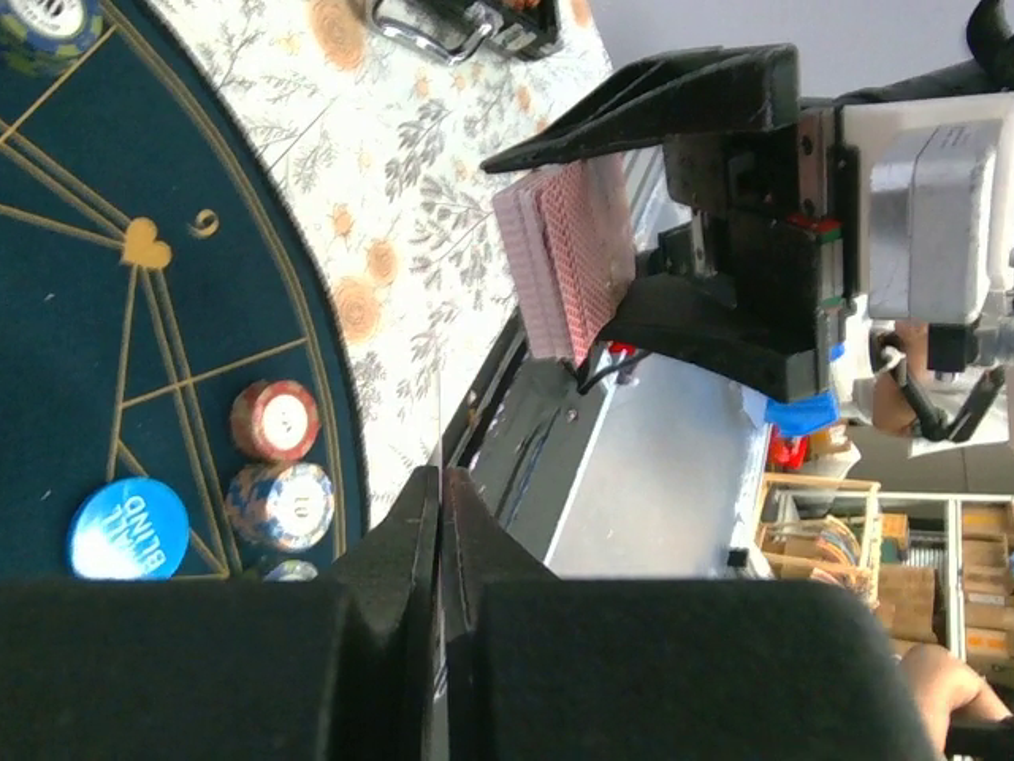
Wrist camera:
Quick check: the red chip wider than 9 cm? No
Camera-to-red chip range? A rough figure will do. Approx. 33 cm
